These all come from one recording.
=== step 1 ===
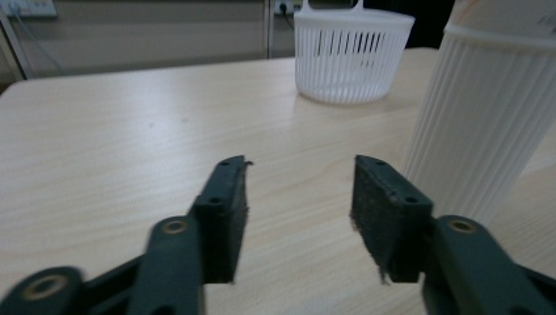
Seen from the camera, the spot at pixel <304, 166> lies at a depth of 24.8 cm.
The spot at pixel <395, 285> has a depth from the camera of 15.1 cm.
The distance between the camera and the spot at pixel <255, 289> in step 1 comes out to 14.4 cm.
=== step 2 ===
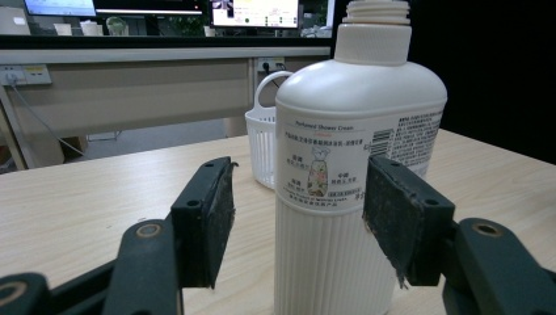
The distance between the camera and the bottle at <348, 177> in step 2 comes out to 13.8 cm.
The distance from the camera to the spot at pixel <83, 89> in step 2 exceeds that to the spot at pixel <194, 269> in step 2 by 128.0 cm.
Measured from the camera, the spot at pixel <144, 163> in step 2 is 44.8 cm away.
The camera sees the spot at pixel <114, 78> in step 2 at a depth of 139.4 cm.
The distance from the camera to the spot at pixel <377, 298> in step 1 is 14.4 cm.
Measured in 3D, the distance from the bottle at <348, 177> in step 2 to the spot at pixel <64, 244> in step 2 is 28.9 cm.
